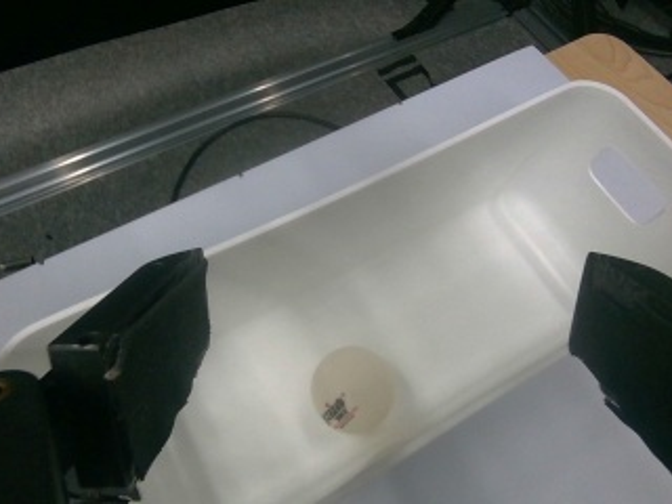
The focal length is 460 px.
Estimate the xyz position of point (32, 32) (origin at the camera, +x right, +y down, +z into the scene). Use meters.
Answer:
(-0.620, -0.450, 0.937)

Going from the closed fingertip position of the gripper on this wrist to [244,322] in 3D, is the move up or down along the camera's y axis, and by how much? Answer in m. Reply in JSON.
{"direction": "down", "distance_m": 0.031}

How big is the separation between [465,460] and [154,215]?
22.6cm

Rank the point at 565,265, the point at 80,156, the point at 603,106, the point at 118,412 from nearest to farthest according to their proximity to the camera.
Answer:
the point at 118,412 → the point at 603,106 → the point at 565,265 → the point at 80,156

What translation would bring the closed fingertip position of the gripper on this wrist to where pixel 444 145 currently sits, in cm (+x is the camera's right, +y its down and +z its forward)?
(3.5, -5.1, 7.9)

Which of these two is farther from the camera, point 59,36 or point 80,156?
point 80,156

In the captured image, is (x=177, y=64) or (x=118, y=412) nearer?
(x=118, y=412)

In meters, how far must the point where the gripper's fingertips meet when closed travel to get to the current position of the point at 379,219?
0.115

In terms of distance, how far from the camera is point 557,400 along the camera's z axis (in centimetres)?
24.2

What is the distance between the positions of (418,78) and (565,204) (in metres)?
1.055

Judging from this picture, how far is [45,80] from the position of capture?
3.926 feet

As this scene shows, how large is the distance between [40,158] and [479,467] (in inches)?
48.04

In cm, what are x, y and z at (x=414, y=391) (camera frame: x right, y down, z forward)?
(4.2, 7.4, 24.1)

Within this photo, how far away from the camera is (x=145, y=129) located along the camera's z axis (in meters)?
1.117

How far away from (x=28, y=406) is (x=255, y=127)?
3.763 ft

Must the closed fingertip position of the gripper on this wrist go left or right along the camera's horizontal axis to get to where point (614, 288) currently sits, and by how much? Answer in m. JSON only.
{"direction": "right", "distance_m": 0.038}

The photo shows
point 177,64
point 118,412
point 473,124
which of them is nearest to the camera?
point 118,412

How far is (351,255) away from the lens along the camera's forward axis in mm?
247

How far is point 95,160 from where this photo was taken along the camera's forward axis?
3.543ft

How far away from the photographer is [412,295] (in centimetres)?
26.2

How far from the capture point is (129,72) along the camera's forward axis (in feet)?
3.982

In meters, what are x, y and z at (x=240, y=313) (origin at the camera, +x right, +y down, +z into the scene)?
(-0.048, 0.031, 0.232)

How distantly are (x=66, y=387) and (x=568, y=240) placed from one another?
269 millimetres

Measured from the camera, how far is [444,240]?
0.276 m

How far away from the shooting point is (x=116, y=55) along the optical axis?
4.056 feet

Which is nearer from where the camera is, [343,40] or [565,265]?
[565,265]

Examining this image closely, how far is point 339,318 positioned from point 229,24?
1275 mm
